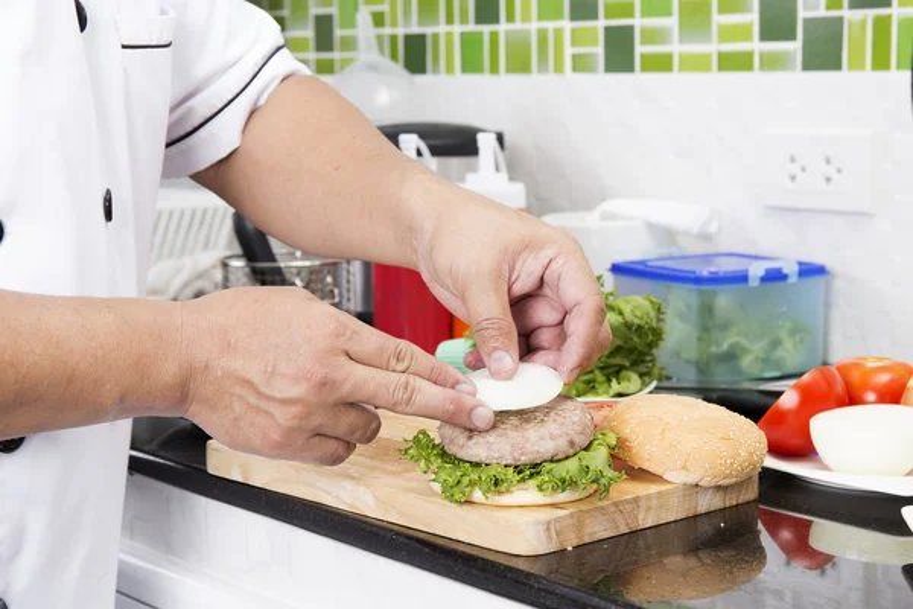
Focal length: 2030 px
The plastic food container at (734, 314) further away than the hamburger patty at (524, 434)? yes
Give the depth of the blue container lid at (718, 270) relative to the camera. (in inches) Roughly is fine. From where the picture was taken, the blue container lid at (718, 270) is about 74 in away.
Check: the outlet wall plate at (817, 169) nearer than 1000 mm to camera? no
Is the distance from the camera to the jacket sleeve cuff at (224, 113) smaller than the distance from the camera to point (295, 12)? yes
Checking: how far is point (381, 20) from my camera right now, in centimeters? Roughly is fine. Relative to the camera, point (381, 20) sits at a depth of 240 cm.
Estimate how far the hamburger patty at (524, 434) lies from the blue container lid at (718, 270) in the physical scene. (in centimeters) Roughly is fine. The vector from the blue container lid at (718, 270) to the hamburger patty at (524, 434) has a length of 45 cm.
